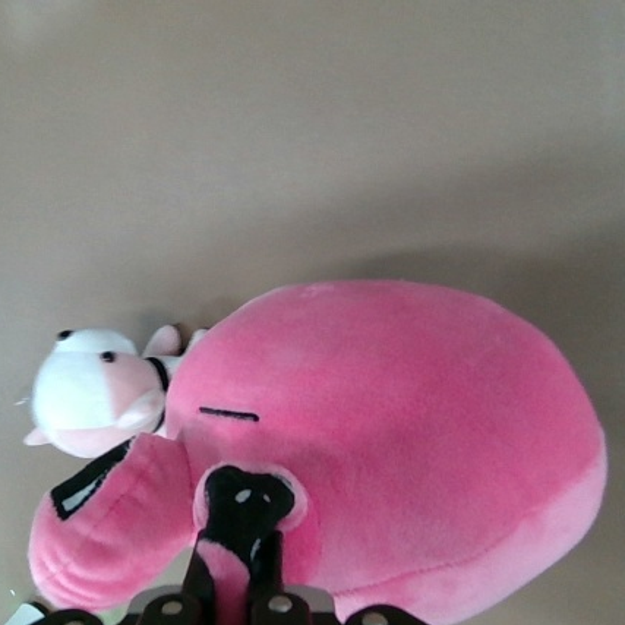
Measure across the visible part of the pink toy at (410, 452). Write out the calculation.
Real size: about 17.7 cm
Edge pixels: (134, 440), (605, 462)
Apparent size = sqrt((605 - 134)^2 + (462 - 440)^2) = 472 px
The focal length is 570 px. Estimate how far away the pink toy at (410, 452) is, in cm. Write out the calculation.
Distance from the camera = focal length * real size / apparent size = 570 * 17.7 / 472 = 21.4 cm
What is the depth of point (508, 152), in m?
0.359
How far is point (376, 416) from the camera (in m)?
0.198
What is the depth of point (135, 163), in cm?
53.8
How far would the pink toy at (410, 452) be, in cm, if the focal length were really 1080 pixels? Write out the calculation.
Distance from the camera = focal length * real size / apparent size = 1080 * 17.7 / 472 = 40.5 cm
